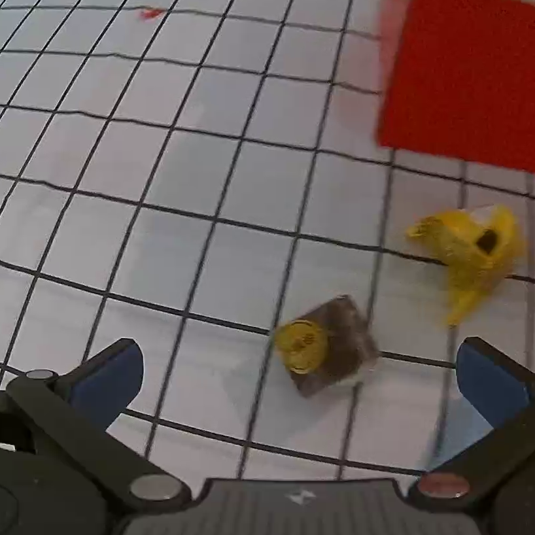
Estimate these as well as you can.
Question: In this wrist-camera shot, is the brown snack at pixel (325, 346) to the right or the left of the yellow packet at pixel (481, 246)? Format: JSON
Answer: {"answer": "left"}

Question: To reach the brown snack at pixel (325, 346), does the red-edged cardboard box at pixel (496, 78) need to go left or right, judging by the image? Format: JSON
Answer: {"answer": "left"}

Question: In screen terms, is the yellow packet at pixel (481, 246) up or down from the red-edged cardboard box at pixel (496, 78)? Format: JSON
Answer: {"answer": "down"}

